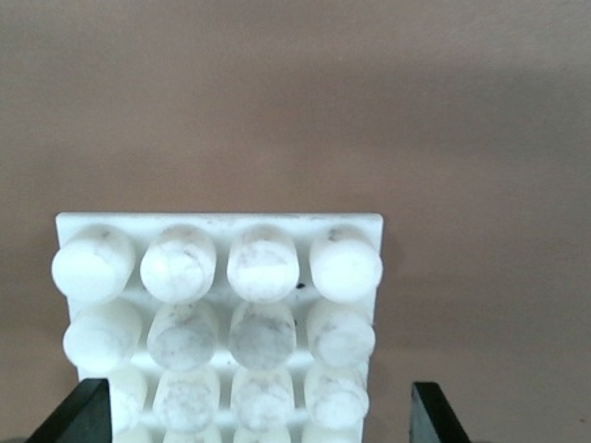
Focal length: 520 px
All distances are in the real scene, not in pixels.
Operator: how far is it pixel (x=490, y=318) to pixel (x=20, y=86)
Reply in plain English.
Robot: The segment joining pixel (x=490, y=318) and pixel (x=20, y=86) has a length of 21.5 centimetres.
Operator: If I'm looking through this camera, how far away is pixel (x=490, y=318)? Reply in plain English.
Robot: The depth of pixel (x=490, y=318) is 23.4 centimetres.
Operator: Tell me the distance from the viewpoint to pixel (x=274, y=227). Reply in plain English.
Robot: The camera is separated from pixel (x=274, y=227) by 20.5 centimetres.
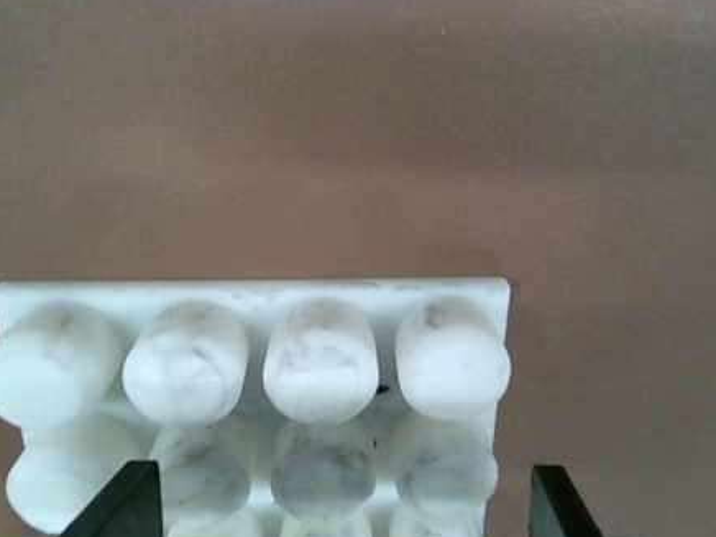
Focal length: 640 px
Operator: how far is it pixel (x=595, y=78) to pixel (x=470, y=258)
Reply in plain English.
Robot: The segment joining pixel (x=595, y=78) and pixel (x=470, y=258) has a length of 5.3 centimetres.
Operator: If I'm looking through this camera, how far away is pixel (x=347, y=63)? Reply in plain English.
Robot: The depth of pixel (x=347, y=63) is 14.2 centimetres.
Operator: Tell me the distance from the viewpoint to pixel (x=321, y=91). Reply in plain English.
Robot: The camera is separated from pixel (x=321, y=91) by 14.5 centimetres.
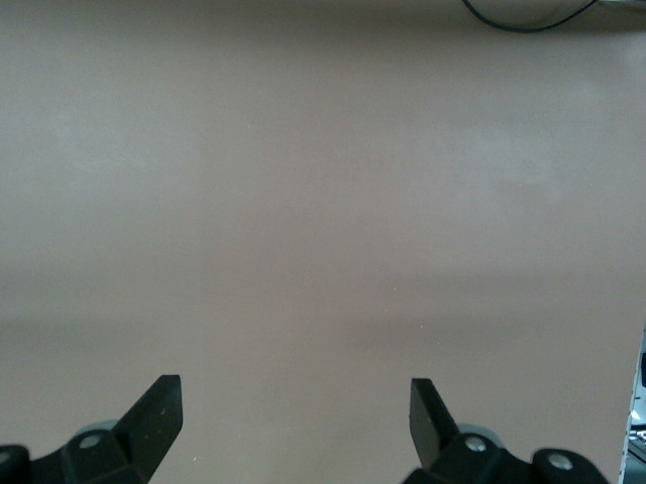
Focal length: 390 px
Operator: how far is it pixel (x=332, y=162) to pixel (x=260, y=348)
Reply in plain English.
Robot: The segment joining pixel (x=332, y=162) and pixel (x=260, y=348) has a length of 31.2 centimetres.
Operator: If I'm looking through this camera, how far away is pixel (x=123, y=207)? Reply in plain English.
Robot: The depth of pixel (x=123, y=207) is 57.3 centimetres.
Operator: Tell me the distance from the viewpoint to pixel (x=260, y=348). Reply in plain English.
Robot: The camera is separated from pixel (x=260, y=348) by 61.9 centimetres.
